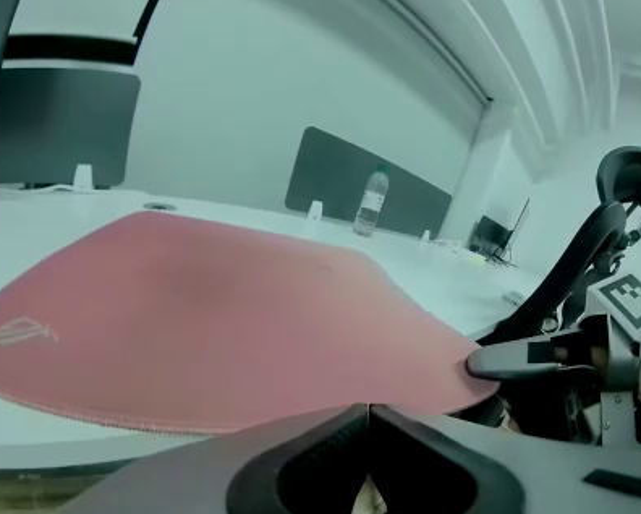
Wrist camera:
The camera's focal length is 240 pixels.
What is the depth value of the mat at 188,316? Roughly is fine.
about 0.18 m
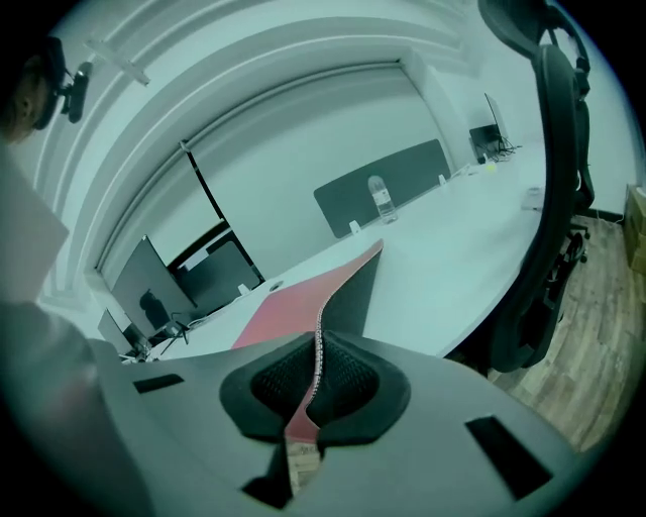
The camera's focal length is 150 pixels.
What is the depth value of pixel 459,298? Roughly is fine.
about 0.17 m
